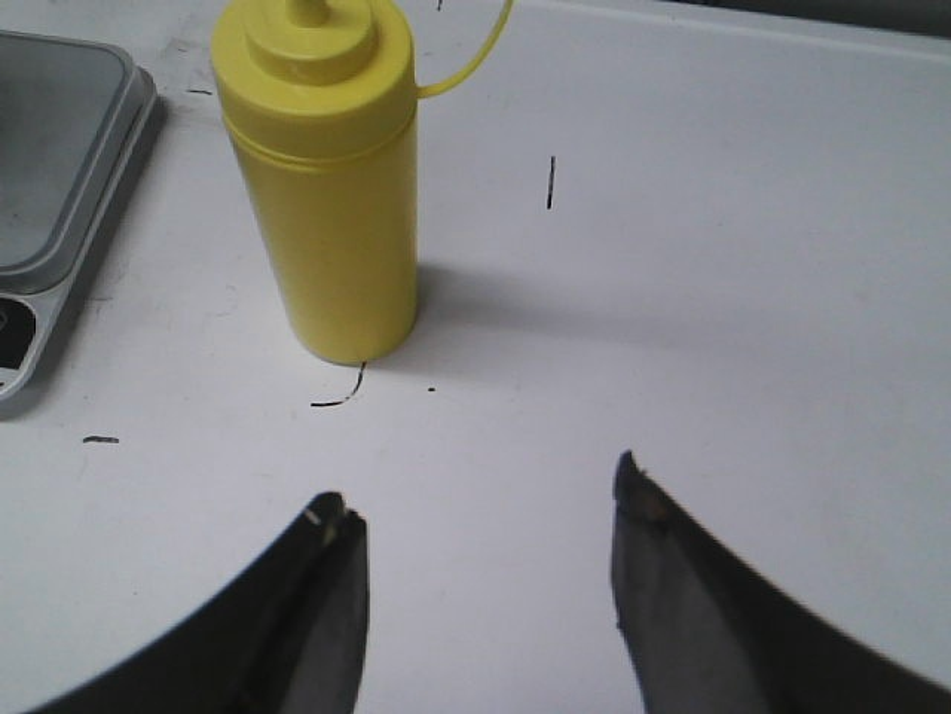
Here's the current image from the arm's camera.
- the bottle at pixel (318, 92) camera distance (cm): 21.3
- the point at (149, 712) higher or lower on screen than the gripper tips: lower
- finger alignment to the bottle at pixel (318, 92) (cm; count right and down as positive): -4.8, -6.3
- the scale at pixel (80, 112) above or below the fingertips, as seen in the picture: above
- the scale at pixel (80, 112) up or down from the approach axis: up
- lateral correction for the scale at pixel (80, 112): left
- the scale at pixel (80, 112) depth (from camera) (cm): 36.5
